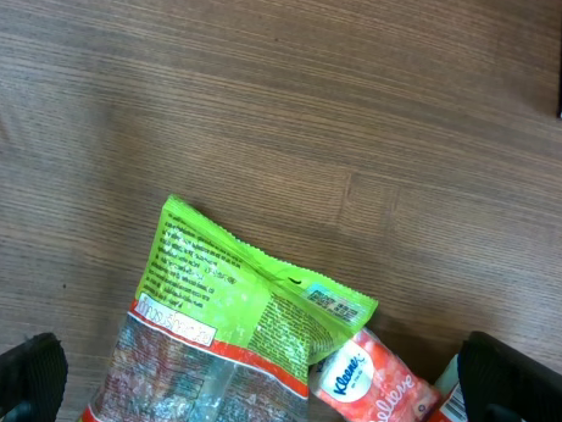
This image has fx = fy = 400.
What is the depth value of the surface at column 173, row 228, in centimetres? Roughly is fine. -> 22cm from the camera.
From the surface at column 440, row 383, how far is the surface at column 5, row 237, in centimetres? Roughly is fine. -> Estimated: 30cm.
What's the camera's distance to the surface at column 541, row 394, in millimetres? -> Somewhere near 70mm.
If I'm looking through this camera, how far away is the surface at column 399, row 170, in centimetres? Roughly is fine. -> It's roughly 29cm from the lens.
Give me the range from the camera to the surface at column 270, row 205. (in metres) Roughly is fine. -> Maybe 0.27m.
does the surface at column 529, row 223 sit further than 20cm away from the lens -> yes
